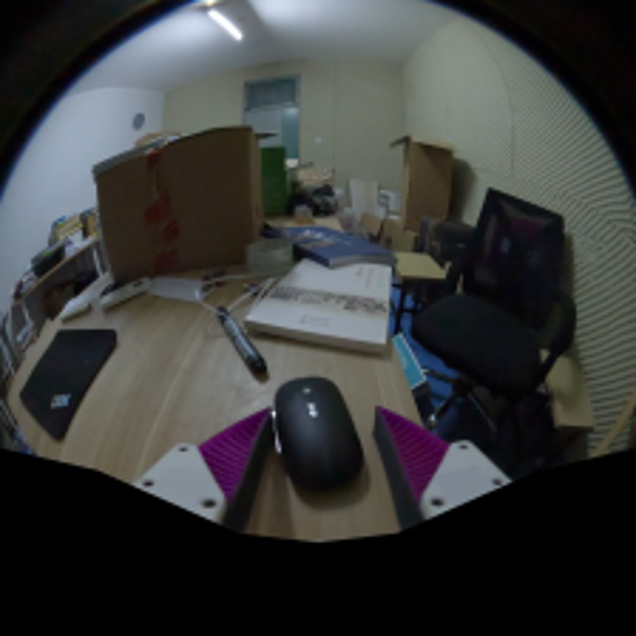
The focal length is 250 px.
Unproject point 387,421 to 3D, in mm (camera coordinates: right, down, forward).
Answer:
(42, 64, 139)

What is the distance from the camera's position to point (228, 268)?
1.648ft

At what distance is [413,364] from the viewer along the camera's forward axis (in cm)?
101.8

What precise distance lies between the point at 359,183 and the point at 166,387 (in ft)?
11.135

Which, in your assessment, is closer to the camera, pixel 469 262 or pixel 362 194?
pixel 469 262

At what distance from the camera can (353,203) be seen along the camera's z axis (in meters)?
3.060

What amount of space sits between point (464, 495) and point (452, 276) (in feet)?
3.603

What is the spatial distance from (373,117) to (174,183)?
361.9 centimetres

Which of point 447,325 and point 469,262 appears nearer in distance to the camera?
point 447,325

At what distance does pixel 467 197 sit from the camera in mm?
1530

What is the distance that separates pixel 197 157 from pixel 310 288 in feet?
1.191

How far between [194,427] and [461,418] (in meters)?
1.098

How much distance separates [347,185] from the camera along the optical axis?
10.259ft

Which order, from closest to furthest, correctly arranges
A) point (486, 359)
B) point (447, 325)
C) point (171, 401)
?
point (171, 401) < point (486, 359) < point (447, 325)

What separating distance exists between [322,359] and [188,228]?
411mm

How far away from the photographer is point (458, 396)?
3.027 ft

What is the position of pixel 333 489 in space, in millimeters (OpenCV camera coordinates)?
(10, 118, 140)

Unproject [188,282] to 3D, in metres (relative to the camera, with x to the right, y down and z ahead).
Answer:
(-0.259, -0.070, 0.446)

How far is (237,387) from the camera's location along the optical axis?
23.0cm

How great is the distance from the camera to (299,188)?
1059 millimetres

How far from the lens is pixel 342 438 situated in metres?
0.152

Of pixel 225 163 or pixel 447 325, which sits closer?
pixel 225 163

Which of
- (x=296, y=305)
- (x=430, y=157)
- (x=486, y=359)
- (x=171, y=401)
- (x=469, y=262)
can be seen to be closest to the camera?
(x=171, y=401)
